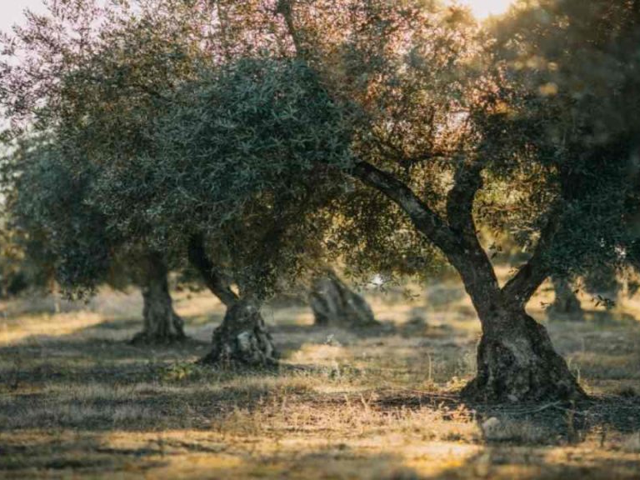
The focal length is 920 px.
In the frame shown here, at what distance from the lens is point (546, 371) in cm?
1924

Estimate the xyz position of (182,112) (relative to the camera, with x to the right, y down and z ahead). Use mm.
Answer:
(-2691, -2512, 18023)

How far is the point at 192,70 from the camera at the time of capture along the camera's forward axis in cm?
1935

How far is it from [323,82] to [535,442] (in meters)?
7.61

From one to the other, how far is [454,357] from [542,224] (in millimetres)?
14447

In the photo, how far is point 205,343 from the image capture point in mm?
38603

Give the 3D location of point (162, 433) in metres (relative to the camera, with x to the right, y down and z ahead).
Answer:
(-2.63, 3.22, 15.26)

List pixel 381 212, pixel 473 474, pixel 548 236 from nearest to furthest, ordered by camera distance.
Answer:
pixel 473 474 < pixel 548 236 < pixel 381 212

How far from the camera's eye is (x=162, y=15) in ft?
64.1

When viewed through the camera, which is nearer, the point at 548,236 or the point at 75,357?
the point at 548,236

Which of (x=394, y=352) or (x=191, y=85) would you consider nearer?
(x=191, y=85)

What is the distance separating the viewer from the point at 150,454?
43.7 ft

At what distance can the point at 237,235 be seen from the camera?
2094cm

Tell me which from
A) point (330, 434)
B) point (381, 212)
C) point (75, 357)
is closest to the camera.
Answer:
point (330, 434)

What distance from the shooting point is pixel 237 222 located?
19593mm

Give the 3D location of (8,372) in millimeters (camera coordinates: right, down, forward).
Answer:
(-8986, 3838, 26543)

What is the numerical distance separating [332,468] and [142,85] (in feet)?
34.7

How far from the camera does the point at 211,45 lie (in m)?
19.5

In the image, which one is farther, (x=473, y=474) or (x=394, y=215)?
(x=394, y=215)

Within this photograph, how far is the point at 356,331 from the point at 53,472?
110 ft

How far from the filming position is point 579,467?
39.9 ft

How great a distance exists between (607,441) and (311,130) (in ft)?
24.5

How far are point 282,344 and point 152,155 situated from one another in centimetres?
1968
